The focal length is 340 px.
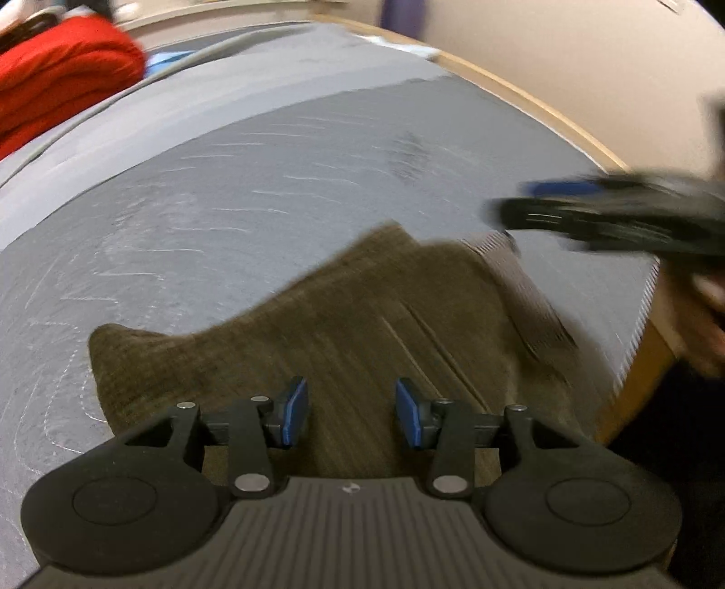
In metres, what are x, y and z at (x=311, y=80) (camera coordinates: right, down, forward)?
(-0.098, -0.470, 0.603)

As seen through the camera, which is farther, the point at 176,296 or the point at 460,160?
the point at 460,160

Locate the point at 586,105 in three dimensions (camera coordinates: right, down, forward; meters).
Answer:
(0.800, -0.696, 0.843)

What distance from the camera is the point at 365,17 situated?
1.082 metres

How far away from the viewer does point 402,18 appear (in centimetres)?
101.4

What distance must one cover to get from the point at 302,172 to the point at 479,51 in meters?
1.164

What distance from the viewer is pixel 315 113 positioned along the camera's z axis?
0.519 m

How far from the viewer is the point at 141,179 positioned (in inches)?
14.93

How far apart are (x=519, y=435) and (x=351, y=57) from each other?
94.9 centimetres

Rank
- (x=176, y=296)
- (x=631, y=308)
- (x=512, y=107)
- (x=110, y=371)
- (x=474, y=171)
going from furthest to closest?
(x=512, y=107)
(x=474, y=171)
(x=631, y=308)
(x=176, y=296)
(x=110, y=371)

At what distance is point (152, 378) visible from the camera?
18.0 cm

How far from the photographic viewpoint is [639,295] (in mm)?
379

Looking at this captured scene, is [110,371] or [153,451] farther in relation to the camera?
[110,371]

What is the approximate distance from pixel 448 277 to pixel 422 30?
1.449 m

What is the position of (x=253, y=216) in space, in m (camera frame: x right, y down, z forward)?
(-0.115, -0.097, 0.356)

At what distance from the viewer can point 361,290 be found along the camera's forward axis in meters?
0.244

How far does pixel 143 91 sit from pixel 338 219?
57.9 cm

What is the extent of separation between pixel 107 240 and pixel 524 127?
2.703 feet

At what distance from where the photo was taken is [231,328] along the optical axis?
217 mm

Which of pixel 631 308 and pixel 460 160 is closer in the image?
pixel 631 308

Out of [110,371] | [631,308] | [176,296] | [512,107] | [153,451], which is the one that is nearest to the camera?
[153,451]

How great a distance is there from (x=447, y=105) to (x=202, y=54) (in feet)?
1.975

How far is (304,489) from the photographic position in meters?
0.061
